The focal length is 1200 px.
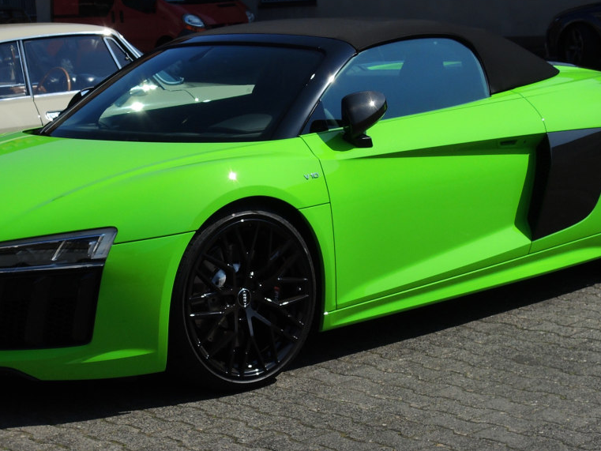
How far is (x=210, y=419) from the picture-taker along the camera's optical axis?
4.57m

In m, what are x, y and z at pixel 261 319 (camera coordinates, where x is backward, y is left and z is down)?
(-4.86, 0.16, 0.38)

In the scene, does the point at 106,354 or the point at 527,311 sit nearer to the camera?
the point at 106,354

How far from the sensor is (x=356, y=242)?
5.15 meters

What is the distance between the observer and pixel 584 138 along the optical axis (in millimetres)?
5951

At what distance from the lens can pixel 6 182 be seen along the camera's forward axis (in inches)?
190

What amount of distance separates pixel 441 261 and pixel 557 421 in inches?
47.3

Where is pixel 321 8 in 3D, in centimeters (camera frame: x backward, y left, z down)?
(-2582, -45, -461)

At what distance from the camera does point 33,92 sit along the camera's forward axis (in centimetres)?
812

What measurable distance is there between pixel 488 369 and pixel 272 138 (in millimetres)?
1332

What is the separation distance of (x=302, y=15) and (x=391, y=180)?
2145 cm

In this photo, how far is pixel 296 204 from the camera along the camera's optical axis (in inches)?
194

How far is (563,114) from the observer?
5.96 metres

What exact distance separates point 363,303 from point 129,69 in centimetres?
183

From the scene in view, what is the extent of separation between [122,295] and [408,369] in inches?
52.4

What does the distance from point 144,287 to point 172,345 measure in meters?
0.28

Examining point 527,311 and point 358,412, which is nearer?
point 358,412

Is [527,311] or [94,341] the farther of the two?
[527,311]

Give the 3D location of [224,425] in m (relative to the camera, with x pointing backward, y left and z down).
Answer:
(-4.50, 0.29, 0.75)

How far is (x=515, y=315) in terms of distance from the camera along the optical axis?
19.3 feet

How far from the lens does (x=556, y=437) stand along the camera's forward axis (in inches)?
169
